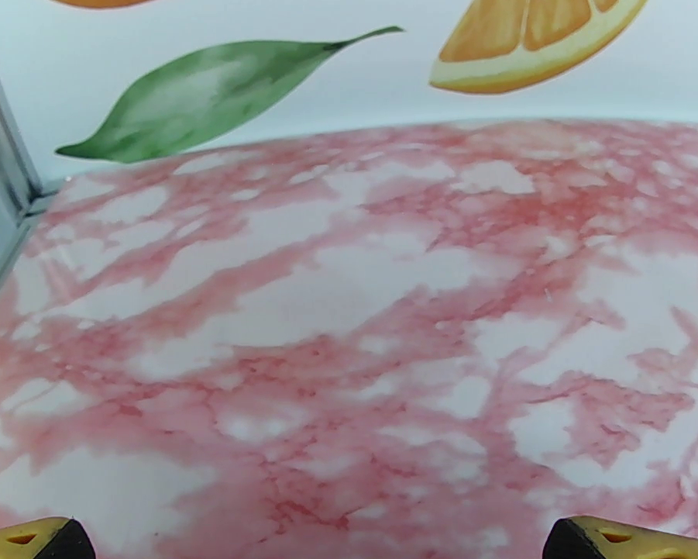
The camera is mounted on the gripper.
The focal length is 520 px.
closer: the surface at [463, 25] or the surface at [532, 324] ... The surface at [532, 324]
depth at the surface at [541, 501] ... 16.9 centimetres
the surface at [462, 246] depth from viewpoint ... 27.8 centimetres
